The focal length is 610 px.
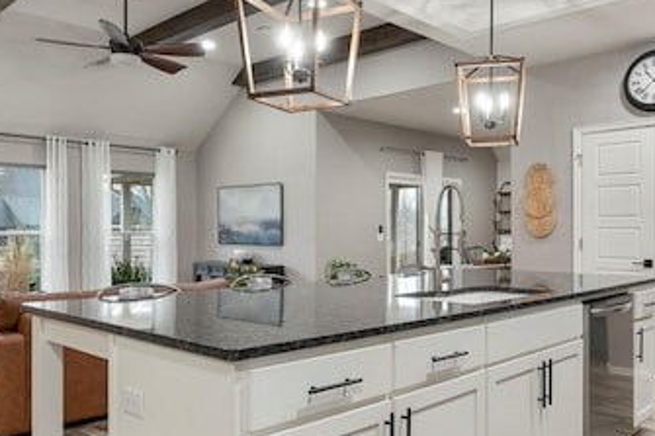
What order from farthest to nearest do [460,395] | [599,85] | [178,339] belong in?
[599,85], [460,395], [178,339]

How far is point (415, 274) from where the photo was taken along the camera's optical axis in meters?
3.53

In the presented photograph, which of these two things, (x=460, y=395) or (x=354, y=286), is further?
(x=354, y=286)

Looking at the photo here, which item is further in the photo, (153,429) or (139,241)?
(139,241)

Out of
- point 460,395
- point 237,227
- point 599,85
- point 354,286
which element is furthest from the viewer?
point 237,227

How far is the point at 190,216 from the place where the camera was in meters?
8.97

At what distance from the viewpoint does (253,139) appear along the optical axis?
26.2 feet

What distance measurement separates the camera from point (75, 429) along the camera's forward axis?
3.80 m

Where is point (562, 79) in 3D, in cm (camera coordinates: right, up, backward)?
(215, 127, -542)

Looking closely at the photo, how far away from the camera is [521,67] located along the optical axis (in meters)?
3.05

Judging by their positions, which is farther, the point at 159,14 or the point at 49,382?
the point at 159,14

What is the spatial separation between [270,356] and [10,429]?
8.92 ft

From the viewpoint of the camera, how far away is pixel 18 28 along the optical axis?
20.3 feet

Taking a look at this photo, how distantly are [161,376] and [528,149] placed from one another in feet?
15.5

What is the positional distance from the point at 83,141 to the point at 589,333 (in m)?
6.63

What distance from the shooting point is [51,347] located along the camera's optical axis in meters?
2.32

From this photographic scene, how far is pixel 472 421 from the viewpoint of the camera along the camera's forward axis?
2153 mm

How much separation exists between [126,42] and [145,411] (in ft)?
12.7

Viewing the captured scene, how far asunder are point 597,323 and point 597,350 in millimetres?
136

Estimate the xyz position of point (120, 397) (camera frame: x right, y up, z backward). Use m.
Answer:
(-0.61, -0.53, -1.84)

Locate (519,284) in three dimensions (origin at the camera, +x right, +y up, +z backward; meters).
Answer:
(1.01, -0.35, -3.11)

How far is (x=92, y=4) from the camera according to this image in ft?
18.3

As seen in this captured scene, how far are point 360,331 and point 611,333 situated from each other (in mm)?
1876
